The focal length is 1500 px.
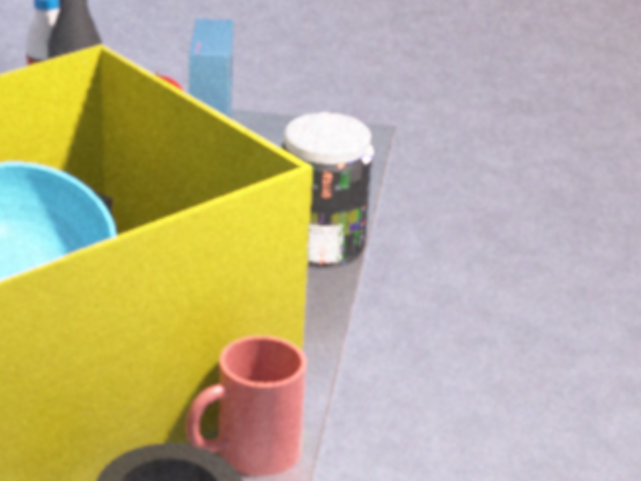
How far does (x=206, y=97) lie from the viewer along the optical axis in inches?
59.48

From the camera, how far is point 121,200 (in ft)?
4.746

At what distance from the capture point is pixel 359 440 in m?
2.696

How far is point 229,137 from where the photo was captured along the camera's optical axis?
50.01 inches

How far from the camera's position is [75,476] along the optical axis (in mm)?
1173

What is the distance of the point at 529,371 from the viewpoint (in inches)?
114.31

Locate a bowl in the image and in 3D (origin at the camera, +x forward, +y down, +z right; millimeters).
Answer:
[12, 223], at (1210, -13, -250)

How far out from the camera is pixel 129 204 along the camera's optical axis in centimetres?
143.7

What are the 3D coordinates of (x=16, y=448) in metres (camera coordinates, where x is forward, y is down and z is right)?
(1.117, 0.156, -0.227)

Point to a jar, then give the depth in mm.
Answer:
[334,184], 1439 mm

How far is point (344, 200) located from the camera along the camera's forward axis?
145.1 cm
